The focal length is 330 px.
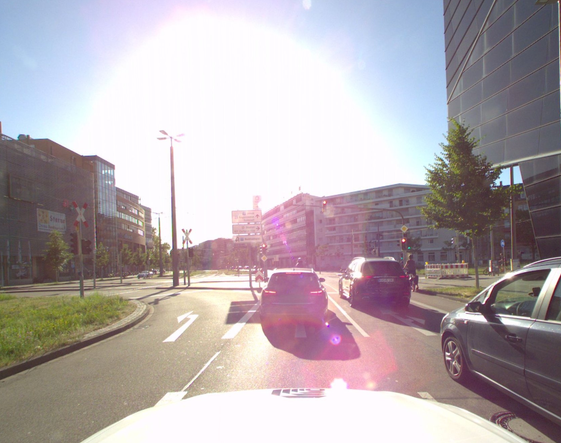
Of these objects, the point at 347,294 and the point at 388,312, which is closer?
the point at 388,312

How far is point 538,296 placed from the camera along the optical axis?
2.81 metres

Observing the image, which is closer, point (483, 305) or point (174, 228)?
point (483, 305)

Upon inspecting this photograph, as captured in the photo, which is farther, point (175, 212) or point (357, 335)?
point (175, 212)

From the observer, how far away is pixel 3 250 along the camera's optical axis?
5273cm

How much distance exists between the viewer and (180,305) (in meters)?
13.6

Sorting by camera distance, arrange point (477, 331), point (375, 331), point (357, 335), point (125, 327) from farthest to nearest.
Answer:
point (125, 327) > point (375, 331) > point (357, 335) > point (477, 331)

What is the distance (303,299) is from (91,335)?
4.94 metres

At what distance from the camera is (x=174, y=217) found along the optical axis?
27.5 metres

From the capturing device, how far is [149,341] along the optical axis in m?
6.84

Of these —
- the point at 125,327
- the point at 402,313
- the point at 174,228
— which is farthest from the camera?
the point at 174,228

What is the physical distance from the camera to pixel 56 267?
5174 centimetres

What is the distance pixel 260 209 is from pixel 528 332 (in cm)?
1966

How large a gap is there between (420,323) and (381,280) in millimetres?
2403

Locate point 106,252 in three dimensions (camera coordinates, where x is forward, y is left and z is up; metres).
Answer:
(63.81, 33.30, -6.11)

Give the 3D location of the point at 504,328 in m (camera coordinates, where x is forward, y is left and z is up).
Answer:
(2.98, -2.18, -1.03)

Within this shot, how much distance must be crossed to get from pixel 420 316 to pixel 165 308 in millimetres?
9396

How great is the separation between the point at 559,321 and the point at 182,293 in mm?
19108

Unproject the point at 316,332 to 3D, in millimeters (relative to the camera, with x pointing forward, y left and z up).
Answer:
(7166, -821, -2508)

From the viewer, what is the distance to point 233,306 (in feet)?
39.4

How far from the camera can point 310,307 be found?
25.6 feet

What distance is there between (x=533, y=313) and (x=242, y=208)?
66.5 feet

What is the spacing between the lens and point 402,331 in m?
7.09
